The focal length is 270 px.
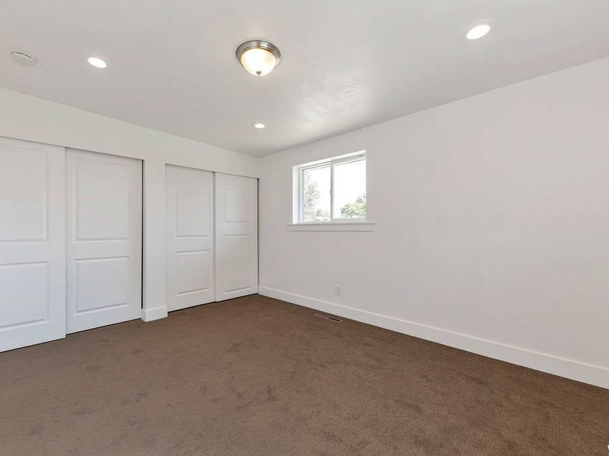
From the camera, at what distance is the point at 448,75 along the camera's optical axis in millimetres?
2182

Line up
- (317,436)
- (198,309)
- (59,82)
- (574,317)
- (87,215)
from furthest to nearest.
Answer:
(198,309) → (87,215) → (59,82) → (574,317) → (317,436)

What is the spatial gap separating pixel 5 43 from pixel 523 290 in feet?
14.4

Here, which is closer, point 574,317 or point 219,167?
point 574,317

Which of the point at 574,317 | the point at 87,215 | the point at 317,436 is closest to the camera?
the point at 317,436

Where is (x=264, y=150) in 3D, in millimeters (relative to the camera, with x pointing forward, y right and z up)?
(4415, -639, 1267)

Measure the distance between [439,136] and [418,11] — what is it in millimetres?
1419

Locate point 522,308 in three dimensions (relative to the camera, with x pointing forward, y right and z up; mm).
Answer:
(2236, 1904, -705)

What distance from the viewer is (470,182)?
2532 millimetres

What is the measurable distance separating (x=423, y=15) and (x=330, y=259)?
2795 mm

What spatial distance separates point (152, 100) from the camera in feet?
9.06

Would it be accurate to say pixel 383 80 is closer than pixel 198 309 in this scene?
Yes

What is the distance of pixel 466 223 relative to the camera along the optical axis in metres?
2.55

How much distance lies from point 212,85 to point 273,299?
127 inches

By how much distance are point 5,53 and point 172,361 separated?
269 cm

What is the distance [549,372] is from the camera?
208 cm

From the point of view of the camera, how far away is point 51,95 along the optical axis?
2.74 metres

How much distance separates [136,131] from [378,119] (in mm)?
2995

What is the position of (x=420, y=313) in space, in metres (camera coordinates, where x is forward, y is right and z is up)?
(2.85, 1.27, -0.93)

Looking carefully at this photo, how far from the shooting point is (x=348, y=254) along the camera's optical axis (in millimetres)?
3536

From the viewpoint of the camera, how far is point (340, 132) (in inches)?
139

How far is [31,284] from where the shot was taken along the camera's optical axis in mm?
2823

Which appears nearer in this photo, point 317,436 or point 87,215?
point 317,436
